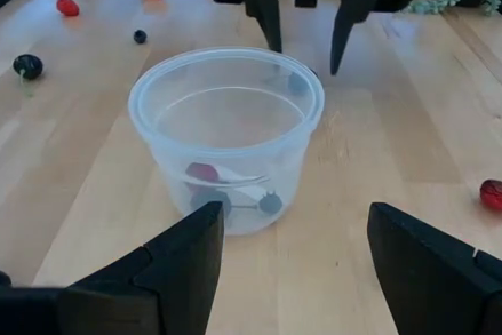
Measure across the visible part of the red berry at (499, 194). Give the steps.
Real size: about 1.9 cm
Edge pixels: (499, 181), (499, 209)
Size in the image = 209 - 181 = 28 px
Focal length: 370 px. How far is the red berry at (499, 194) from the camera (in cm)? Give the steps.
Distance = focal length * real size / size in the image = 370 * 1.9 / 28 = 25.1 cm
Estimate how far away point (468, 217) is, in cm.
25.0
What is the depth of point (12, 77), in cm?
37.0
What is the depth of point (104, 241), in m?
0.23
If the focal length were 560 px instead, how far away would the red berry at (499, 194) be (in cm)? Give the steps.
Distance = focal length * real size / size in the image = 560 * 1.9 / 28 = 38.0 cm
